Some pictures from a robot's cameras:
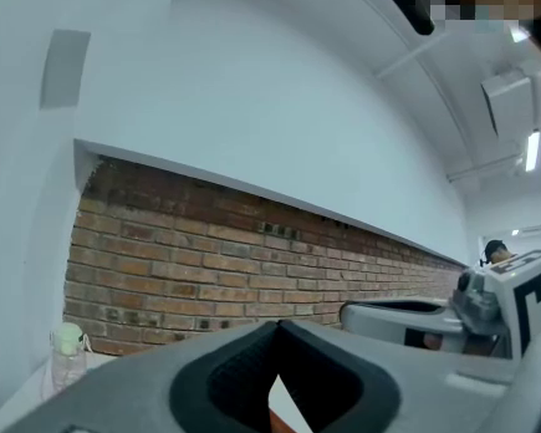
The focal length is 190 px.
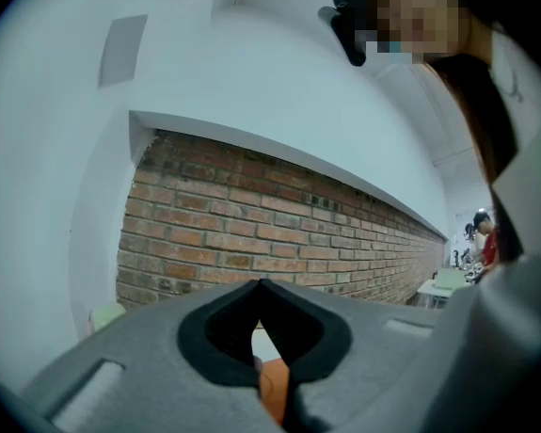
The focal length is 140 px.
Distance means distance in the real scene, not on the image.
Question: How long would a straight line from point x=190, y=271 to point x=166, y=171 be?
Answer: 35.6 centimetres.

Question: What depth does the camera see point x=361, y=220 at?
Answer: 76.0 centimetres.

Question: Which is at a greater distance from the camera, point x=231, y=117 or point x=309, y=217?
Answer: Point x=309, y=217.

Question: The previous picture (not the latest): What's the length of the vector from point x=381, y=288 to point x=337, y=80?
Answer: 151.8 centimetres.

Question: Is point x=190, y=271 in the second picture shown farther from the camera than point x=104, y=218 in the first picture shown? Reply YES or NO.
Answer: NO.

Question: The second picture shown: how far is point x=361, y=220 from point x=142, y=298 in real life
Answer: 107.3 centimetres.

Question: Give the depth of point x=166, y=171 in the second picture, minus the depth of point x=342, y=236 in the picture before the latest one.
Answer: -62.9 centimetres.

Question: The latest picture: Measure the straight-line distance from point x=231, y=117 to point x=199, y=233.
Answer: 38.5 centimetres.

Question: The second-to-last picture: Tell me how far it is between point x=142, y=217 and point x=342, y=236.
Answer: 98.2 centimetres.

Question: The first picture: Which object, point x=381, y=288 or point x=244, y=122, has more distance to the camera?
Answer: Point x=381, y=288.

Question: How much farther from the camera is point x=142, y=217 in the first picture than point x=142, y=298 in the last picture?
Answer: 26.0 centimetres.

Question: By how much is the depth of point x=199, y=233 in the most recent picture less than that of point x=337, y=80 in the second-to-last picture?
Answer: 71.0 centimetres.

